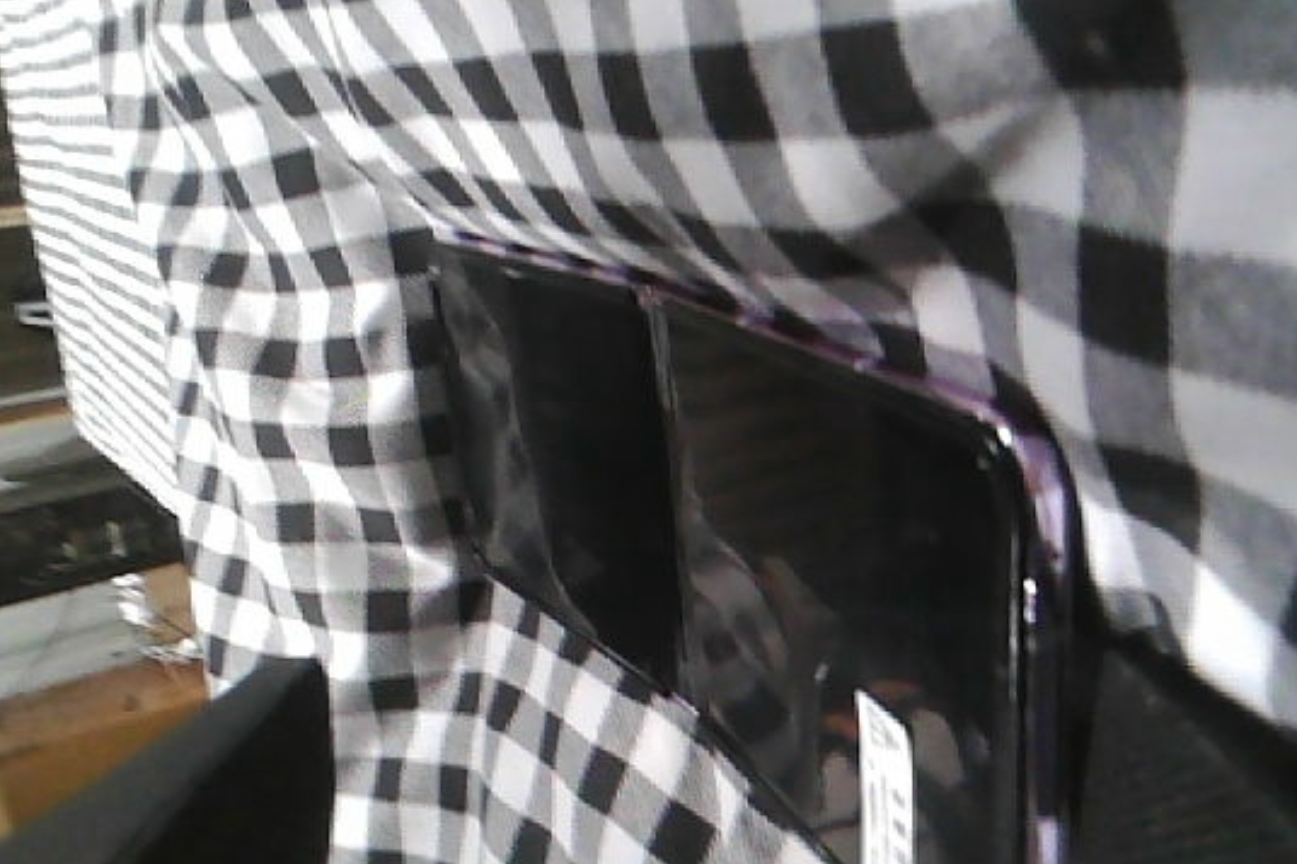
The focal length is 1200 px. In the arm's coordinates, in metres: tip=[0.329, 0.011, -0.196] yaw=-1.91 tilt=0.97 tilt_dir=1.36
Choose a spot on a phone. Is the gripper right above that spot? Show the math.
Phone: pixel (814, 623)
Spot straight below the gripper: (921, 654)
Offset right in the image ~ -0.022 m
Offset up in the image ~ -0.011 m, after correcting for the viewing angle (in raw pixels, the point is above the landing spot)
Image right, in the arm's axes = (cos(yaw), sin(yaw)) = (cos(-1.91), sin(-1.91)) = (-0.333, -0.943)
Image up, in the arm's axes = (-sin(yaw), cos(yaw)) = (0.943, -0.333)
Move = offset right * image right + offset up * image up = -0.022 * (-0.333, -0.943) + (-0.011) * (0.943, -0.333) = (-0.003, 0.024) m
Goal = tip + move = (0.329, 0.011) + (-0.003, 0.024) = (0.326, 0.035) m
Distance to move = sqrt((-0.003)**2 + 0.024**2) = 0.024 m
Lined up (within 0.02 m)? 0.024 >= 0.02, so no
